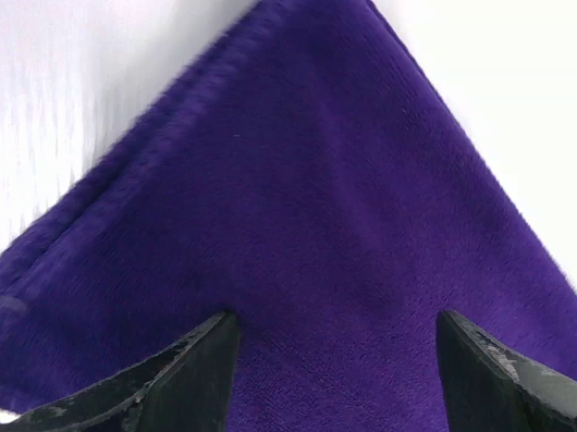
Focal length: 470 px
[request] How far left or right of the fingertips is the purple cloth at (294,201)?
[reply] Left: 0.5 inches
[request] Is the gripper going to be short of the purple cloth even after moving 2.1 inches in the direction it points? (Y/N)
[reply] N
